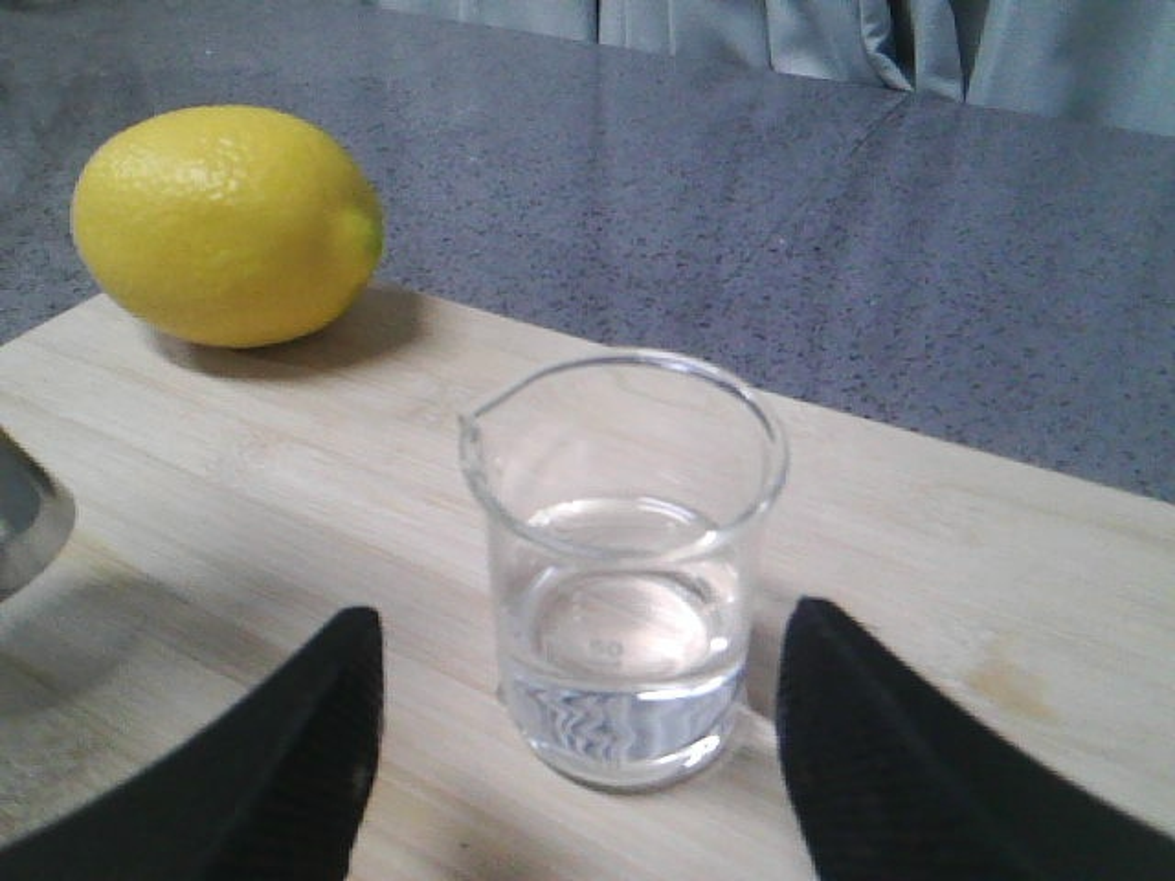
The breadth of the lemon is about 80mm.
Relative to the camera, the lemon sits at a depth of 223mm.
